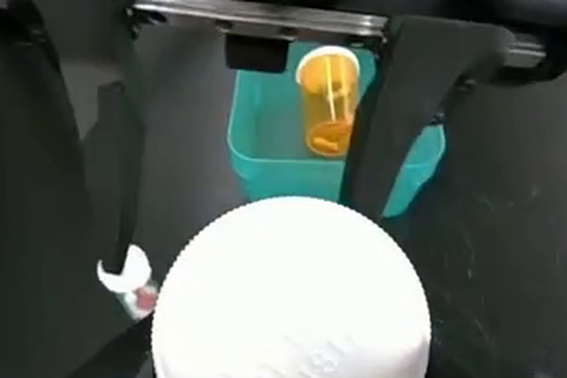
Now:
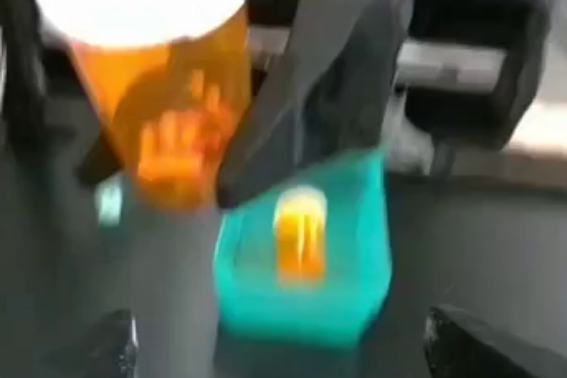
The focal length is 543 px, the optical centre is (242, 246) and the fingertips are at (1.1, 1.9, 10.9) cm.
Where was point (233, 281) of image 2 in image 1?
[255, 160]
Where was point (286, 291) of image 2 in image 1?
[319, 165]
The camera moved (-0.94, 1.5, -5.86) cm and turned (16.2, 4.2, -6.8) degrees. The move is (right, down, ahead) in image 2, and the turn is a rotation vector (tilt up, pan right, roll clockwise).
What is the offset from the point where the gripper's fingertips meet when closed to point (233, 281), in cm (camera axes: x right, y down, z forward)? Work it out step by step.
Match in image 1: (255, 160)
Lens distortion: small
With the camera's turn undone = (255, 160) rotated by (-16.2, -4.2, 6.8) degrees = (216, 314)
Disparity in y = 314 - 281 = 33 px
Pixels from centre = 314 - 246 = 68 px
Depth = (focal length * move down - pixels from centre * move ahead) / disparity = (543 * 1.5 - 68 * (-5.86)) / 33 = (814.5 - (-398.48)) / 33 = 1212.98 / 33 = 36.8 cm
Right of the camera = (x - centre x) * depth / focal length = (233 - 242) * 36.8 / 543 = -0.6 cm
Down from the camera = (y - centre y) * depth / focal length = (281 - 246) * 36.8 / 543 = 2.4 cm
Offset = (right, down, depth) - fingertips = (-0.6, 2.4, 36.8) - (1.1, 1.9, 10.9) = (-1.7, 0.5, 25.9) cm
Would closing now pinch that exact spot? no
